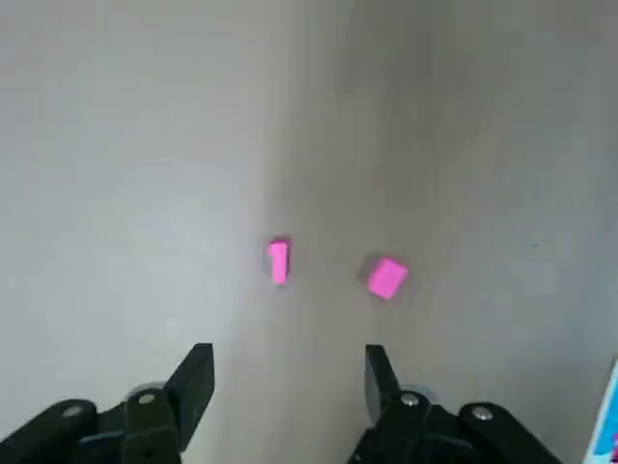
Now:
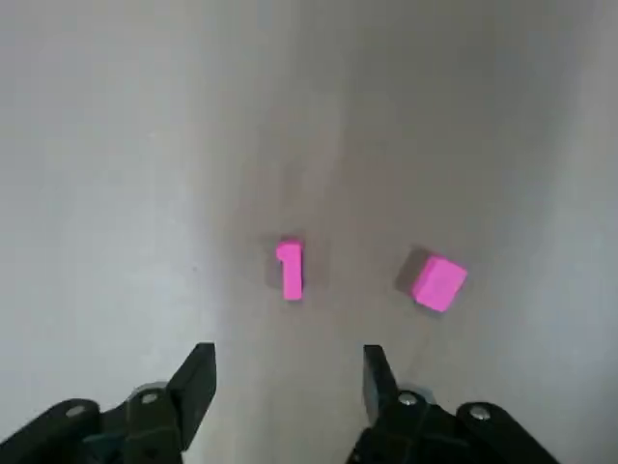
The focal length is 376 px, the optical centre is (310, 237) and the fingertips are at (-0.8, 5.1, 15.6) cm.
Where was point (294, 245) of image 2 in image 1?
[282, 244]
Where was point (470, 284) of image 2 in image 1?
[411, 280]
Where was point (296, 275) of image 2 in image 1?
[283, 268]
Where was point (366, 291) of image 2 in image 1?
[334, 282]
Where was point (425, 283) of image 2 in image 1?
[377, 277]
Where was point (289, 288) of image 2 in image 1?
[277, 277]
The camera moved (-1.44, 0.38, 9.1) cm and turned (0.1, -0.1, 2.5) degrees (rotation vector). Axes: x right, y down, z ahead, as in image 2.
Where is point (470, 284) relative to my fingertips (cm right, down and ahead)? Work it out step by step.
Same point in image 1: (411, 280)
Lens distortion: small
Without the rotation = (411, 280) rotated by (-0.1, 0.1, -2.5) degrees = (414, 276)
Shift in x = 414 − 470 = -56 px
Pixels from centre = 414 − 310 = 104 px
Depth = (focal length × move right − pixels from centre × move ahead) / shift = (376 × (-1.44) − 104 × 9.1) / (-56) = (-541.44 − 946.4) / (-56) = -1487.84 / (-56) = 26.6 cm
Right of the camera = (x − centre x) × depth / focal length = (470 − 310) × 26.6 / 376 = 11.3 cm
Down from the camera = (y − centre y) × depth / focal length = (284 − 237) × 26.6 / 376 = 3.3 cm
From the fingertips = (right, down, depth) − fingertips = (11.3, 3.3, 26.6) − (-0.8, 5.1, 15.6) = (12.1, -1.8, 11.0) cm
Between the fingers? no
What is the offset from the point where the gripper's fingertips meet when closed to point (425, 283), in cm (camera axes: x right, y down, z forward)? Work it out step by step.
Same point in image 1: (377, 277)
Lens distortion: small
Without the rotation = (377, 277) rotated by (-0.1, 0.1, -2.5) degrees = (379, 275)
Shift in x = 379 − 425 = -46 px
Pixels from centre = 379 − 310 = 69 px
Depth = (focal length × move right − pixels from centre × move ahead) / shift = (376 × (-1.44) − 69 × 9.1) / (-46) = (-541.44 − 627.9) / (-46) = -1169.34 / (-46) = 25.4 cm
Right of the camera = (x − centre x) × depth / focal length = (425 − 310) × 25.4 / 376 = 7.8 cm
Down from the camera = (y − centre y) × depth / focal length = (283 − 237) × 25.4 / 376 = 3.1 cm
From the fingertips = (right, down, depth) − fingertips = (7.8, 3.1, 25.4) − (-0.8, 5.1, 15.6) = (8.6, -2.0, 9.8) cm
Between the fingers? no
